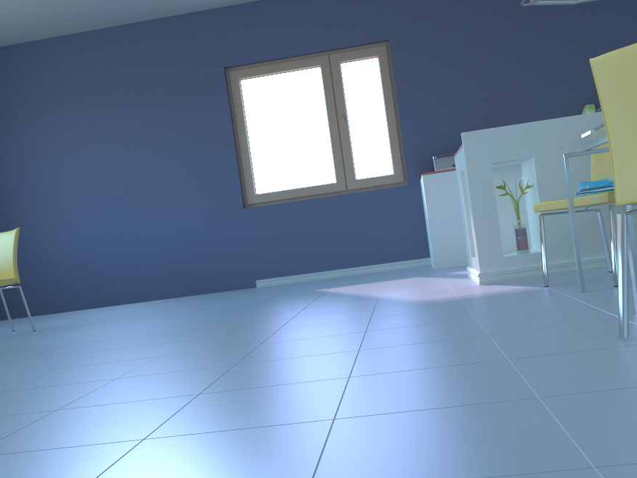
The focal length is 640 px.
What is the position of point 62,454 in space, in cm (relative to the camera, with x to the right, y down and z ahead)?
(-50, 42, 126)

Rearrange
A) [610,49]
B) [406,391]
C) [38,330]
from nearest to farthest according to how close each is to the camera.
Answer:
[406,391]
[38,330]
[610,49]

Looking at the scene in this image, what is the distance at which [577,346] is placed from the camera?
156cm

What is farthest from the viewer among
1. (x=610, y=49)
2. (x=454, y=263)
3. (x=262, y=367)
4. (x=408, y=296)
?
(x=610, y=49)

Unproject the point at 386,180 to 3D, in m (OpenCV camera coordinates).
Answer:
(0.60, -0.51, 5.61)

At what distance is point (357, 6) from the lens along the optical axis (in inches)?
220

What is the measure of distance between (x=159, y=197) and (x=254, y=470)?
5062 millimetres

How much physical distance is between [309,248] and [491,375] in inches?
169

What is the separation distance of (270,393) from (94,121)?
4990 mm

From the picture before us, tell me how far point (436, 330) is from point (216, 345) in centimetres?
87

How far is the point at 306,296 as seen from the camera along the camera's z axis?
4.06 metres

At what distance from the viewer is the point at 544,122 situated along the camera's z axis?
3.27m

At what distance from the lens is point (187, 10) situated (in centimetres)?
572

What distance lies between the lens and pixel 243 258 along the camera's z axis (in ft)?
18.9

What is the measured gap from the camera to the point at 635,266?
1.88 m

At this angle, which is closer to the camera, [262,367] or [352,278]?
[262,367]

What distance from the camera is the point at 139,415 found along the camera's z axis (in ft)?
4.92

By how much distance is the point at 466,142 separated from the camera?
3.33 meters

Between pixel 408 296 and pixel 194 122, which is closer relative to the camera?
pixel 408 296

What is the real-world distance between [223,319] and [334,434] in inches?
89.8

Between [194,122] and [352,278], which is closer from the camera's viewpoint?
[352,278]

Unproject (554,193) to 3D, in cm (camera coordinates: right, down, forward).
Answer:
(121, -23, 327)

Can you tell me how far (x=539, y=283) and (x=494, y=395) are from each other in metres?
1.93
